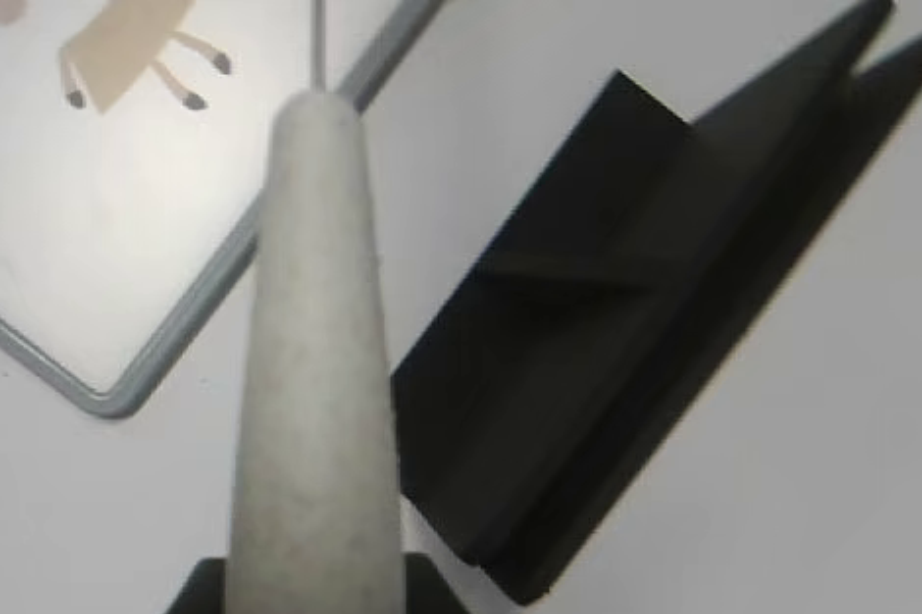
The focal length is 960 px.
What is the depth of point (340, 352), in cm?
9.5
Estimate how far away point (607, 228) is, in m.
0.316
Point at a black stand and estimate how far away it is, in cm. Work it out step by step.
Position in the image: (660, 230)
Endpoints: (438, 530), (789, 55)
Span in the image = sqrt((789 - 438)^2 + (530 - 55)^2) = 591 px
True span: about 14.8 cm
Distance = focal length * true span / span in the image = 960 * 14.8 / 591 = 24.0 cm
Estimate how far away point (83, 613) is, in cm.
33.1
